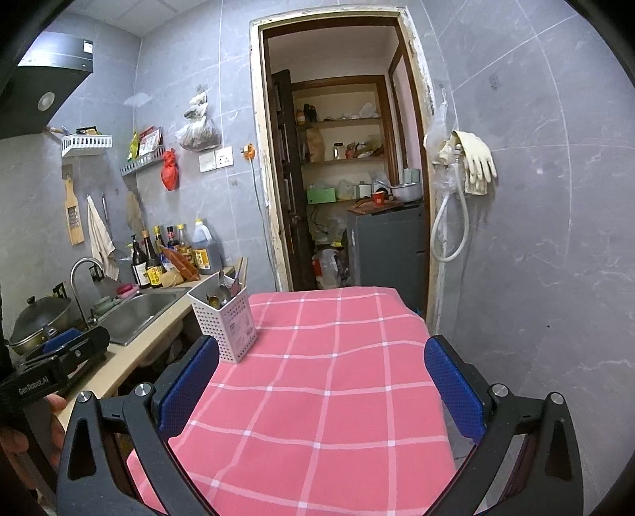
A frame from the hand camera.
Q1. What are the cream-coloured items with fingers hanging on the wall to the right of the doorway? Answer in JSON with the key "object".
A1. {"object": "gloves"}

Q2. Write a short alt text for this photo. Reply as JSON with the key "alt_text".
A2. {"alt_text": "A gripper's-eye view of a kitchen with grey tiled walls, a sink and counter on the left, and a doorway leading to a storage area with shelves."}

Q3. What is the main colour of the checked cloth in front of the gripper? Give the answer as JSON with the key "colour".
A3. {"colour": "pink"}

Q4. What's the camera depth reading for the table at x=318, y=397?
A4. Approx. 0.360 m.

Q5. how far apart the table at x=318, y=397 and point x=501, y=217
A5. Approx. 0.749 m.

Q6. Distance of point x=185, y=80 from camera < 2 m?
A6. Yes.

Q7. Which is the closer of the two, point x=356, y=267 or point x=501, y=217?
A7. Point x=501, y=217.

